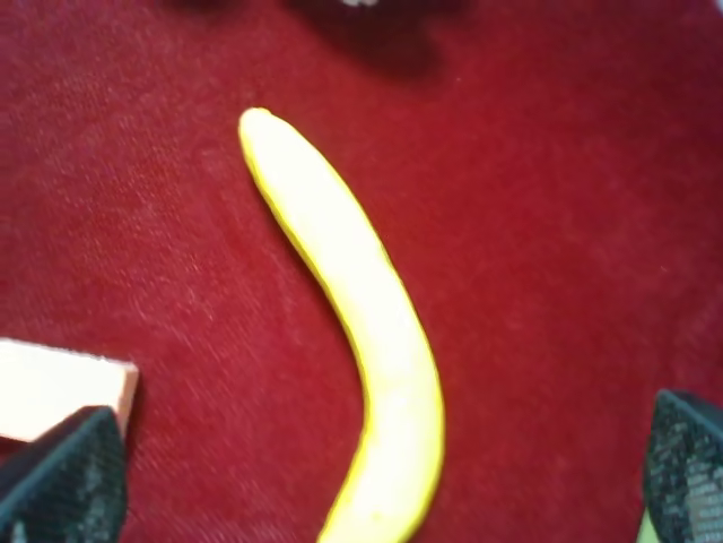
- Wrist image vertical direction from the gripper's centerline for the banana: down
- gripper advance to level with the banana (meters): 0.11
